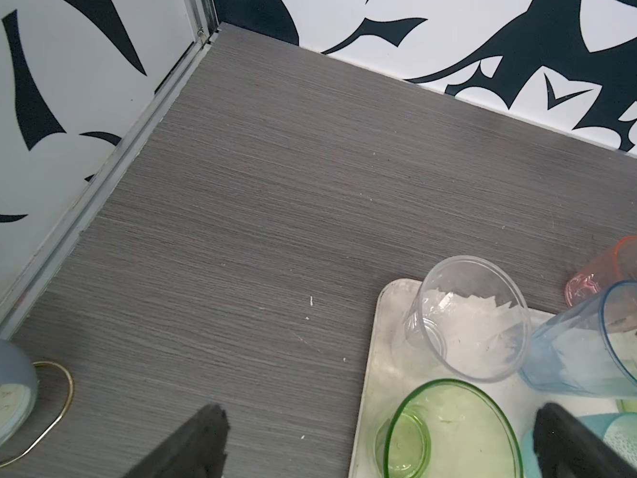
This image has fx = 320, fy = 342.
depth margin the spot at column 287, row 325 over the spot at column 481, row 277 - 11.3 cm
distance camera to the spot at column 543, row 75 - 43.2 cm
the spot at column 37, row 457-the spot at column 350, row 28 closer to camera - the spot at column 37, row 457
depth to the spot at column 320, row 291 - 35.1 cm
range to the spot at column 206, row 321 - 33.7 cm
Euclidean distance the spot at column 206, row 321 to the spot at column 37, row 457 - 14.4 cm
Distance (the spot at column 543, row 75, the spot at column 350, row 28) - 29.6 cm
